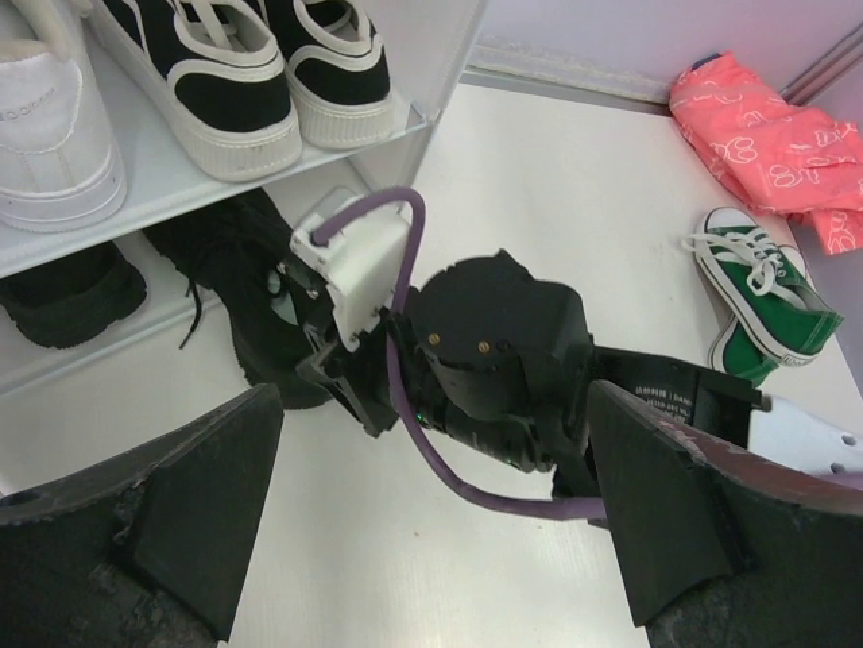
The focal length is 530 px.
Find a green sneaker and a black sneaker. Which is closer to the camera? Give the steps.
Green sneaker: pixel (784, 316), depth ≈ 58.1 cm
Black sneaker: pixel (61, 303), depth ≈ 36.7 cm
Comparison: 36.7 < 58.1
Answer: black sneaker
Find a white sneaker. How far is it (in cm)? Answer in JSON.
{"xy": [61, 165], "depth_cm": 26.6}
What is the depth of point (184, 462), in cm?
9.1
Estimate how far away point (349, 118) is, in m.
0.36
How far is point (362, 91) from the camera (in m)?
0.35
